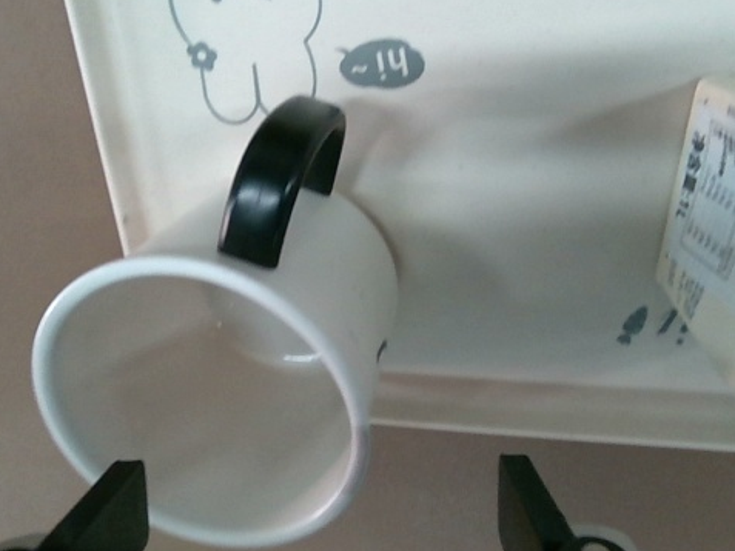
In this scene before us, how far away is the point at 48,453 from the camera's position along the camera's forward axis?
1.025 ft

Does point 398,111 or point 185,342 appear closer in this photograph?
point 398,111

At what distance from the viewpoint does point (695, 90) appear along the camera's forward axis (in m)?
0.182

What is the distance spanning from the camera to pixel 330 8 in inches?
7.44

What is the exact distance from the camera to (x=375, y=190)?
0.705ft

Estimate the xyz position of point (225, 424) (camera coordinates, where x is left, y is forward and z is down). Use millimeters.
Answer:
(51, 217, 53)

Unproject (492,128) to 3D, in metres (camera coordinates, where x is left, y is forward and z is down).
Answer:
(-0.042, 0.198, -0.049)

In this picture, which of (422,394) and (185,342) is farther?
(422,394)

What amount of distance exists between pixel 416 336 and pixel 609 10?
13.3 cm

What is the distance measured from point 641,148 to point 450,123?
0.063 m

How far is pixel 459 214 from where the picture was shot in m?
0.213

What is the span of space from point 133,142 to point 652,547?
10.91 inches

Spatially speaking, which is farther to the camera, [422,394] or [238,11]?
[422,394]

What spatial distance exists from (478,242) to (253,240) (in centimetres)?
9.8

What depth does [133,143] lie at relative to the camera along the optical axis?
22.1cm

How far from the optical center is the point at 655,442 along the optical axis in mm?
231

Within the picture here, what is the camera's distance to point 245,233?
0.146 m
